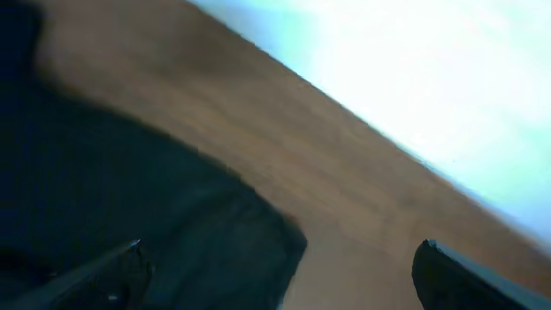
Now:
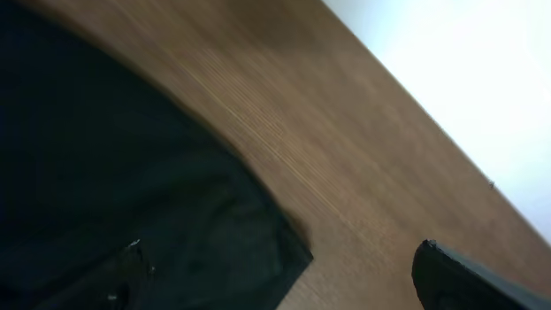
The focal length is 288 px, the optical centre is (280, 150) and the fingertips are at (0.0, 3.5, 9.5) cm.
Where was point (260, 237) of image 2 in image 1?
[265, 234]
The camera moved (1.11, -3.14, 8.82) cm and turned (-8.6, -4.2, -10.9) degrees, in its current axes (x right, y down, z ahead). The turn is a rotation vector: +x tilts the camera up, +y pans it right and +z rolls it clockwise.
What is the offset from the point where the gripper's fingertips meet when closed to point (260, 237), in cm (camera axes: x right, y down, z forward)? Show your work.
Match in image 1: (265, 234)
Lens distortion: small
With the camera's turn undone = (265, 234) rotated by (8.6, 4.2, 10.9) degrees = (275, 187)
Parallax in y = 187 - 237 = -50 px
Pixels from centre = 187 - 150 = 37 px
Depth = (focal length * move down - pixels from centre * move ahead) / parallax = (288 * (-3.14) - 37 * 8.82) / (-50) = (-904.32 - 326.34) / (-50) = -1230.66 / (-50) = 24.6 cm
Right of the camera = (x - centre x) * depth / focal length = (260 - 280) * 24.6 / 288 = -1.7 cm
Down from the camera = (y - centre y) * depth / focal length = (237 - 150) * 24.6 / 288 = 7.4 cm
From the fingertips = (right, down, depth) - fingertips = (-1.7, 7.4, 24.6) - (0.0, 3.5, 9.5) = (-1.7, 3.9, 15.1) cm
Would the fingertips close on that exact spot? no
